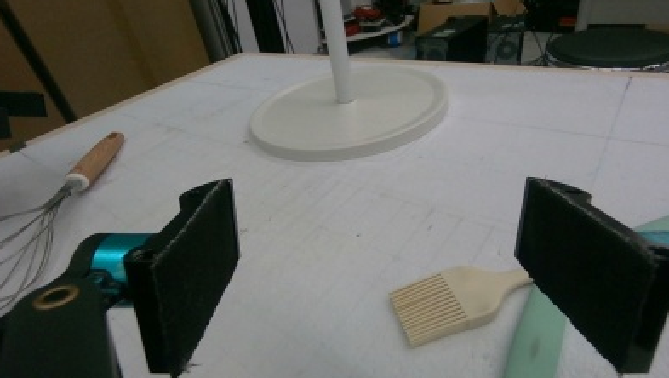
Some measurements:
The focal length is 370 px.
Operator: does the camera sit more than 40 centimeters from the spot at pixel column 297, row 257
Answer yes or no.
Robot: No
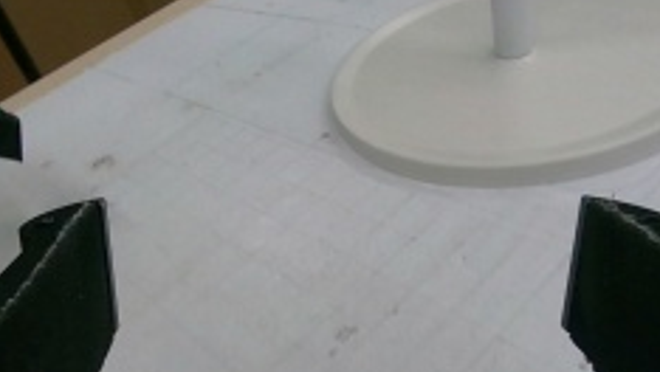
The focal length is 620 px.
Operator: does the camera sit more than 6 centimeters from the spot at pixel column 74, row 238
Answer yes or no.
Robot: Yes
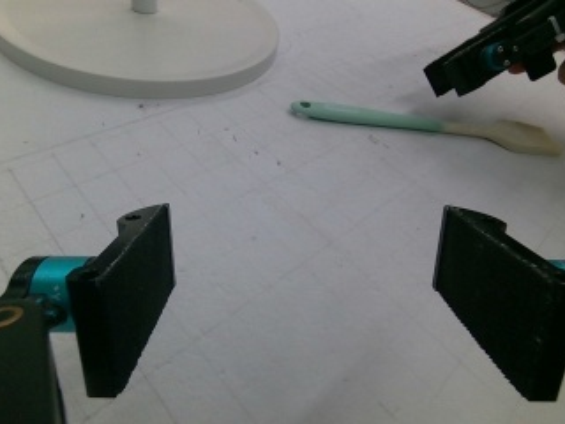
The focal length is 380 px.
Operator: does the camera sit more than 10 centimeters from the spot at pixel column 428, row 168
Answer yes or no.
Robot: Yes
